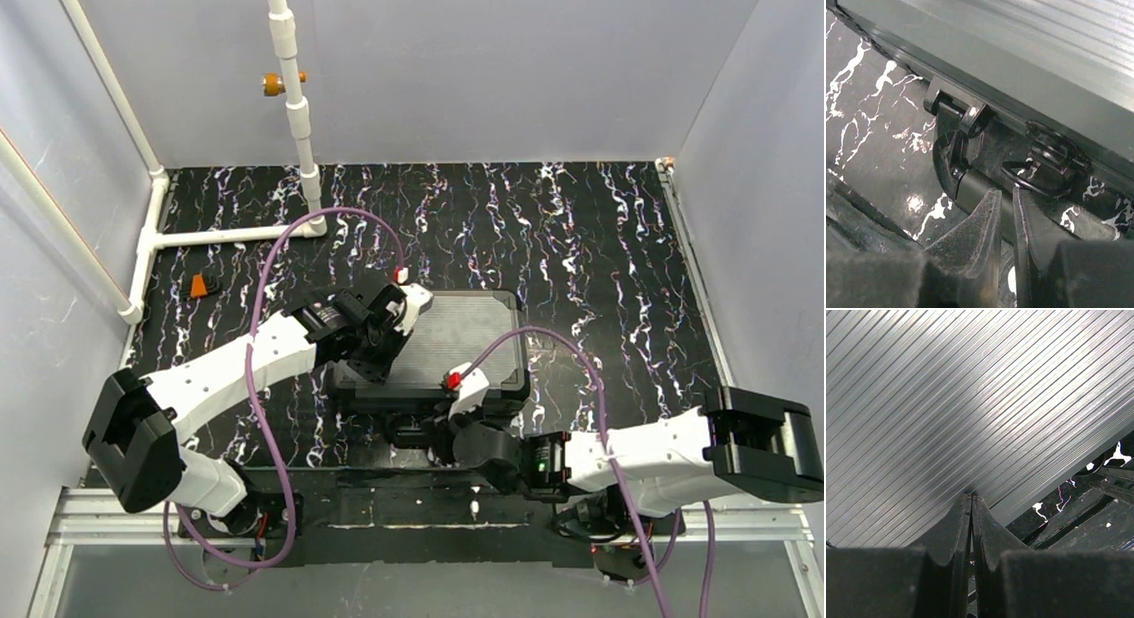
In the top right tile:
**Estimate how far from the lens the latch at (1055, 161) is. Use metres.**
0.147 m

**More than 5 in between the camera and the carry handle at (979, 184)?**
Yes

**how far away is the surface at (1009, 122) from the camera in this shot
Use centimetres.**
18.7 cm

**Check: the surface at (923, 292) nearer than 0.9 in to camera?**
No

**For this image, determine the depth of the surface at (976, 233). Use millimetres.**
98 mm

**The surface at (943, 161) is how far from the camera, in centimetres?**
20.4 cm

